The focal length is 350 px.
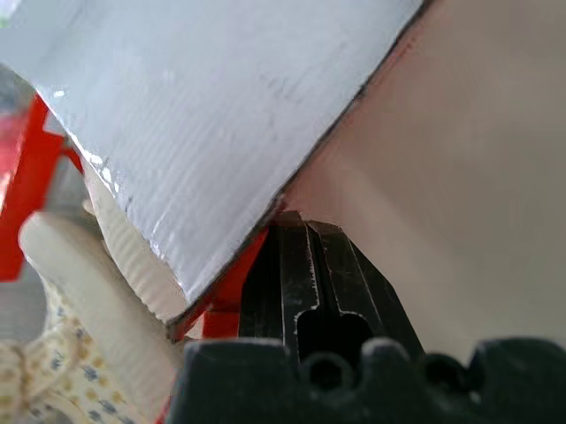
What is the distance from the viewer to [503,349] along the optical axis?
5.1 centimetres

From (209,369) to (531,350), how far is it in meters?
0.05

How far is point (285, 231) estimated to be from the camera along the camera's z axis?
80mm

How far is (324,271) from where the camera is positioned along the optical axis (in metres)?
0.07

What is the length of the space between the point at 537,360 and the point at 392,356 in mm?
20

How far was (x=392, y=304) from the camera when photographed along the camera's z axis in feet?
0.21

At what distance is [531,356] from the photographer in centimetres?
4.9

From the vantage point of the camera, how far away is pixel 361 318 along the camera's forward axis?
0.06m

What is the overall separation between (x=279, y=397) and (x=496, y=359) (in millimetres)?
32

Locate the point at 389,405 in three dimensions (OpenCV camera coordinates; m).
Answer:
(0.015, 0.027, 0.047)

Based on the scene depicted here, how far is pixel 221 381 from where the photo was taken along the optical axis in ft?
0.17

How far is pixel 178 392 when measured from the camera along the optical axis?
0.05 metres

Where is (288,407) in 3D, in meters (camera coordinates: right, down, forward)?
(0.001, 0.027, 0.047)
